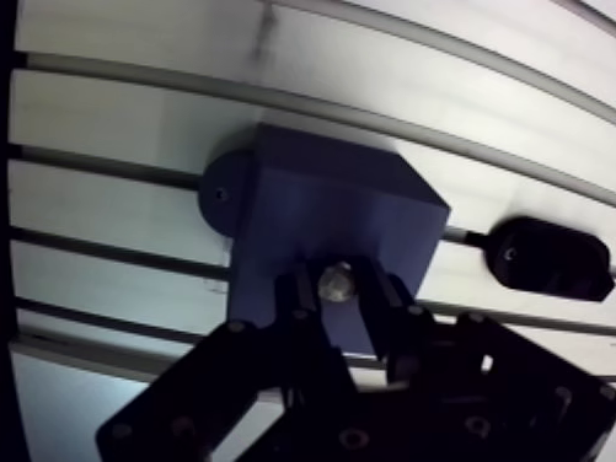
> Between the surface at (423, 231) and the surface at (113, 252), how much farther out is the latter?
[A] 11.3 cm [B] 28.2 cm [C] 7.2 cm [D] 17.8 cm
C
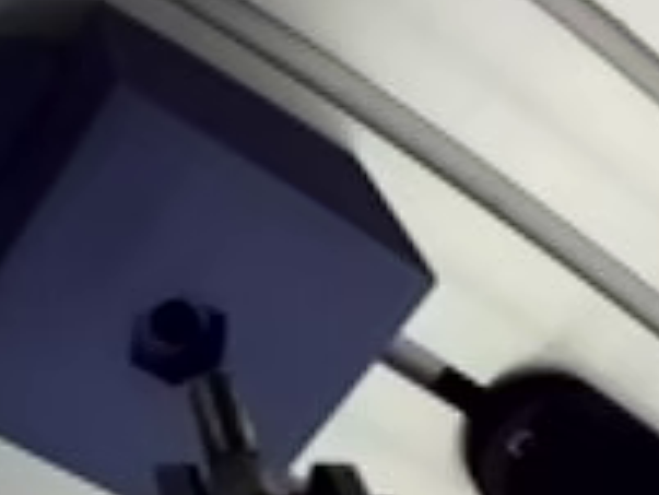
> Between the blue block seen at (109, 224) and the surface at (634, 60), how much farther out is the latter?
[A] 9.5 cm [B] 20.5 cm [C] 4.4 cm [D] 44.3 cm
A
